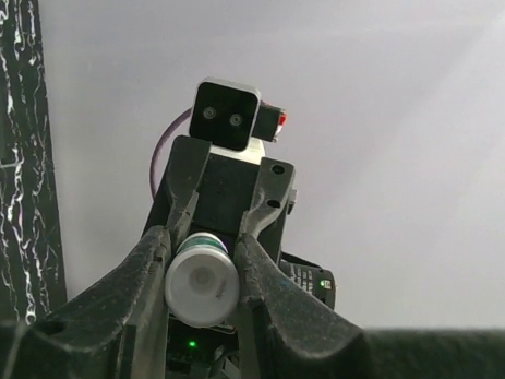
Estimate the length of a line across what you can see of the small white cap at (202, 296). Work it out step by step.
Actual size: about 2.0 cm
Edges: (202, 247), (202, 327)
Size in the image = 327 - 247 = 80 px
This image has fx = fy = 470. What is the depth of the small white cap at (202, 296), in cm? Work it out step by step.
Depth = focal length * actual size / size in the image = 470 * 2.0 / 80 = 11.8 cm
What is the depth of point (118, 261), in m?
0.866
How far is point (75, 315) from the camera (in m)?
0.080
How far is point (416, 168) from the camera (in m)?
0.729
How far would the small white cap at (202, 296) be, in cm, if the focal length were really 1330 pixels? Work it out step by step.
Depth = focal length * actual size / size in the image = 1330 * 2.0 / 80 = 33.2 cm
